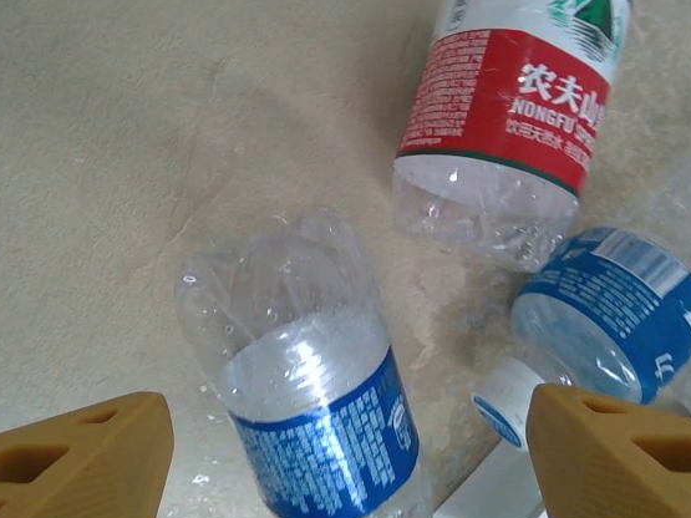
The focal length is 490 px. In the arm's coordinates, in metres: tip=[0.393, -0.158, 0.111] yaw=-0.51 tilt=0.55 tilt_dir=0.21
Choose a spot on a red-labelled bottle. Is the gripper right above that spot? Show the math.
Red-labelled bottle: pixel (514, 87)
Where the gripper would land: (285, 350)
Error right in the picture ≈ 0.066 m
Error up in the picture ≈ 0.071 m
Picture right, in the arm's axes = (cos(yaw), sin(yaw)) = (cos(-0.51), sin(-0.51)) = (0.873, -0.488)
Picture up, in the arm's axes = (-sin(yaw), cos(yaw)) = (0.488, 0.873)
Move = error right × picture right + error up × picture up = 0.066 × (0.873, -0.488) + 0.071 × (0.488, 0.873) = (0.092, 0.030) m
Goal = tip + move = (0.393, -0.158) + (0.092, 0.030) = (0.485, -0.128) m
Distance to move = √(0.092² + 0.030²) = 0.097 m
Lined up (within 0.02 m)? 0.097 ≥ 0.02, so no
